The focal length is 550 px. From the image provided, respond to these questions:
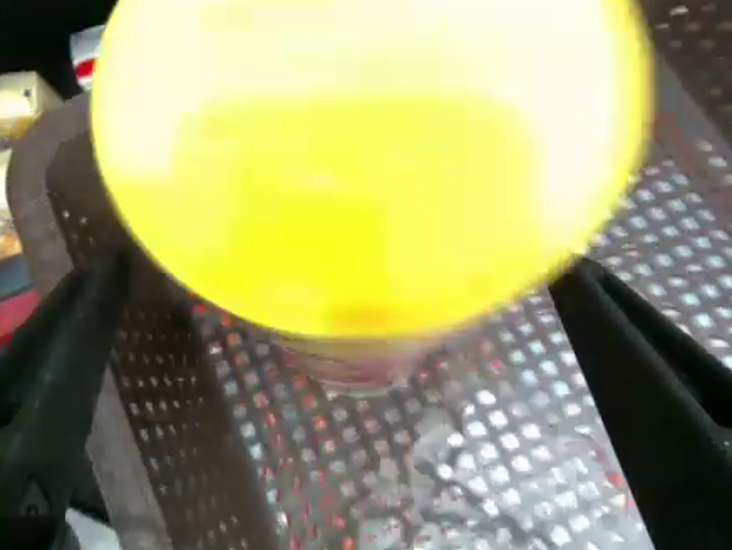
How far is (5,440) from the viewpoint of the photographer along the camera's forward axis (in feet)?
0.223

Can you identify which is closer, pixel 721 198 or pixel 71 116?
pixel 71 116

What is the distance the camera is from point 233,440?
0.290m

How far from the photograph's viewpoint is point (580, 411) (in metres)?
0.325

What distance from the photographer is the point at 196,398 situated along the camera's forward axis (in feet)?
0.881

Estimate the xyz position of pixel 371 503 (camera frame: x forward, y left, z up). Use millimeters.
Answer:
(302, -2, -126)

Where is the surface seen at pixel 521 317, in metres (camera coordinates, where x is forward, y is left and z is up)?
(0.332, -0.090, -0.025)

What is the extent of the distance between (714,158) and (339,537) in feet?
1.042

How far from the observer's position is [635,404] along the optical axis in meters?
0.100

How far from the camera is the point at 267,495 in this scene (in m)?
0.297

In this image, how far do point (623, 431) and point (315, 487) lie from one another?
23.0cm

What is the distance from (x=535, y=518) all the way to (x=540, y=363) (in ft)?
0.280

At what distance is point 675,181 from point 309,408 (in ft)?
0.863

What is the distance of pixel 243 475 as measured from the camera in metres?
0.285

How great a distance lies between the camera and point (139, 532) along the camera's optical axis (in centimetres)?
18.8
